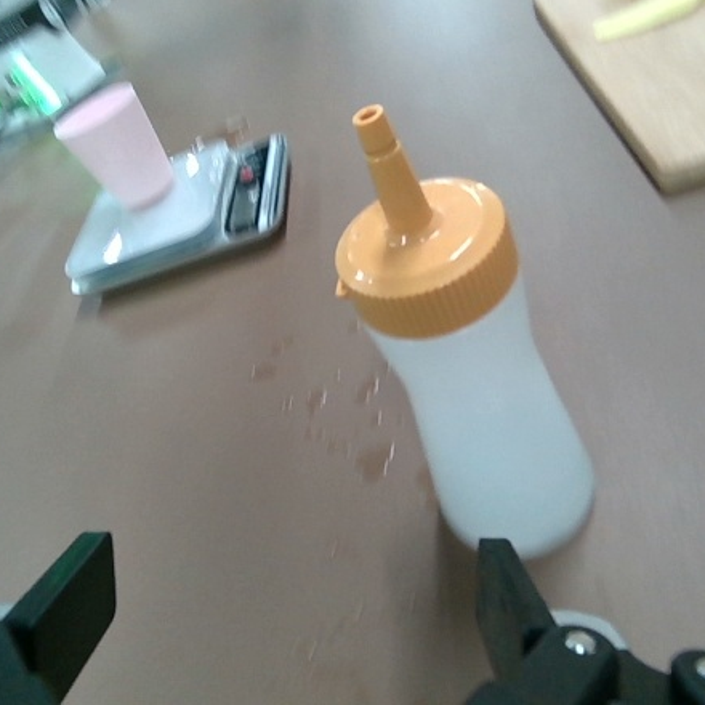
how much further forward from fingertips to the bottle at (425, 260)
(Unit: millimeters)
15 millimeters
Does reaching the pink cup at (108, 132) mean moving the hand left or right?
left
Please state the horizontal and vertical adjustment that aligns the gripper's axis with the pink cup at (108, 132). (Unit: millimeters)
174 millimeters left and 174 millimeters up
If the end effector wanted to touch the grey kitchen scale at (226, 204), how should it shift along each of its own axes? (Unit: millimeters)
84 millimeters left, 118 millimeters up and 380 millimeters forward
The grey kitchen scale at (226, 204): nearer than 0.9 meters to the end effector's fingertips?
yes
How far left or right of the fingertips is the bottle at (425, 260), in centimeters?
3.4 centimeters right
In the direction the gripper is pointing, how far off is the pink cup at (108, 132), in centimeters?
35.7 centimeters
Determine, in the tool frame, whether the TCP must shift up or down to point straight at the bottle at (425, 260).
up
